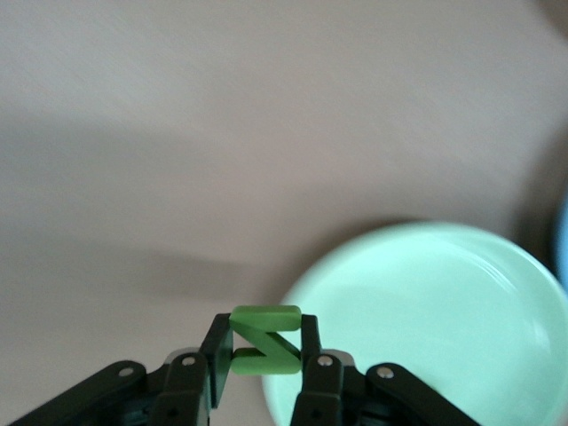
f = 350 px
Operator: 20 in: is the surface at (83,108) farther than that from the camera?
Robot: Nope
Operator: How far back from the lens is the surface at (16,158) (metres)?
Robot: Its depth is about 0.215 m.
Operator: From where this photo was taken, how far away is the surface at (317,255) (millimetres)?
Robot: Close to 231 mm.
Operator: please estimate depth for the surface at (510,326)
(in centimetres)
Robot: Its depth is about 23.5 cm.
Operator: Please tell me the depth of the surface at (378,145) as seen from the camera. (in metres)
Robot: 0.215 m.
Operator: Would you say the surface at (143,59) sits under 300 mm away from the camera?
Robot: Yep
